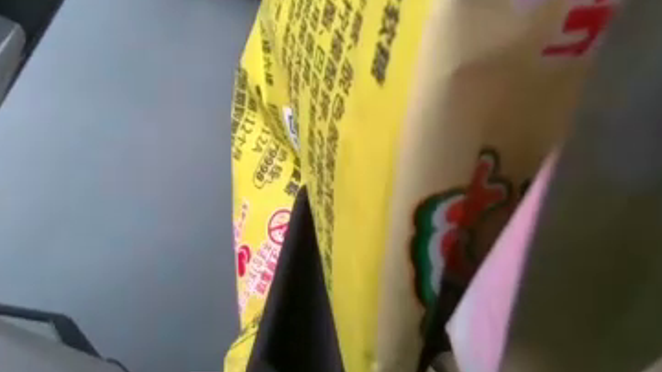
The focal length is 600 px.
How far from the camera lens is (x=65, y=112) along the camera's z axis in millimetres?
1480

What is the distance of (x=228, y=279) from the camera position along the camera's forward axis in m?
1.277

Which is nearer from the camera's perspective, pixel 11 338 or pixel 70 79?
pixel 11 338

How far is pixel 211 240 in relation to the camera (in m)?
1.343

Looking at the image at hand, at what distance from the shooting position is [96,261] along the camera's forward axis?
121.6 centimetres

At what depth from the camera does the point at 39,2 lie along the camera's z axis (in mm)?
481

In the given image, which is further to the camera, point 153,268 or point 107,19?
point 107,19

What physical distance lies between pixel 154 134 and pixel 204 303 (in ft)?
1.708

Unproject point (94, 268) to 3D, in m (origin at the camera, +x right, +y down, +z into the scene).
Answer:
(-0.490, 0.171, 1.204)

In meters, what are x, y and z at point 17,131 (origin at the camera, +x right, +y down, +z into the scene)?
(-0.746, -0.131, 1.394)

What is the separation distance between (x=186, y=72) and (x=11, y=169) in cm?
59.7

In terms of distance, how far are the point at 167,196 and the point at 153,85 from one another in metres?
0.416

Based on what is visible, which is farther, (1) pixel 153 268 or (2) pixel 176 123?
(2) pixel 176 123

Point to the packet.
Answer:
[378,123]

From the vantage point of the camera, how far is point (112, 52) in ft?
5.578

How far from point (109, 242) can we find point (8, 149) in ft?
1.144

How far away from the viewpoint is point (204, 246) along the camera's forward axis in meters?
1.325

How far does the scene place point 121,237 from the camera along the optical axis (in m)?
1.275
